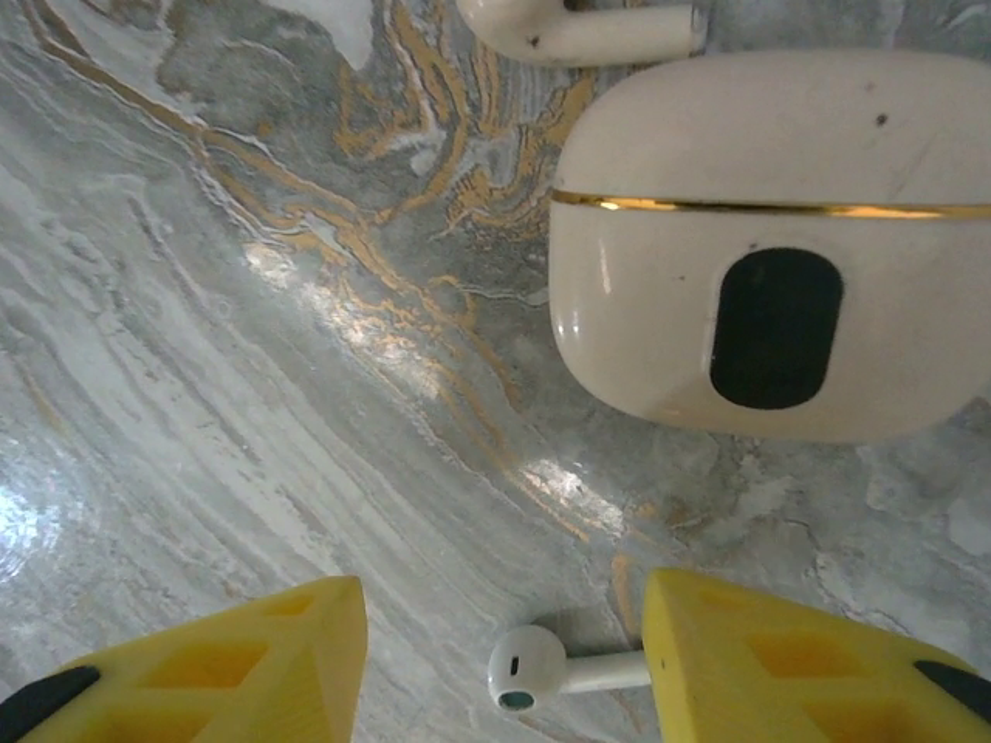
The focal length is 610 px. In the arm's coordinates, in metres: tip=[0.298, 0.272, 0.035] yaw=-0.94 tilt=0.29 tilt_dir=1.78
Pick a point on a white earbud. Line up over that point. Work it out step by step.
White earbud: pixel (534, 669)
Going straight down, the gripper lands at: (532, 527)
Offset right in the image ≈ 0.002 m
Offset up in the image ≈ -0.026 m
Image right, in the arm's axes = (cos(yaw), sin(yaw)) = (cos(-0.94), sin(-0.94)) = (0.590, -0.808)
Image up, in the arm's axes = (-sin(yaw), cos(yaw)) = (0.808, 0.590)
Move = offset right × image right + offset up × image up = 0.002 × (0.590, -0.808) + (-0.026) × (0.808, 0.590) = (-0.020, -0.017) m
New position = tip + move = (0.298, 0.272) + (-0.020, -0.017) = (0.278, 0.255) m
Distance to move = √((-0.020)² + (-0.017)²) = 0.026 m
Lined up before the move (within 0.02 m)? 0.026 ≥ 0.02, so no
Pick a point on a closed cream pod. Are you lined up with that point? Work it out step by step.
Closed cream pod: pixel (774, 248)
Going straight down, the gripper lands at: (532, 527)
Offset right in the image ≈ 0.032 m
Offset up in the image ≈ 0.054 m
Image right, in the arm's axes = (cos(yaw), sin(yaw)) = (cos(-0.94), sin(-0.94)) = (0.590, -0.808)
Image up, in the arm's axes = (-sin(yaw), cos(yaw)) = (0.808, 0.590)
Move = offset right × image right + offset up × image up = 0.032 × (0.590, -0.808) + 0.054 × (0.808, 0.590) = (0.063, 0.006) m
New position = tip + move = (0.298, 0.272) + (0.063, 0.006) = (0.361, 0.278) m
Distance to move = √(0.063² + 0.006²) = 0.063 m
Lined up (within 0.02 m)? 0.063 ≥ 0.02, so no
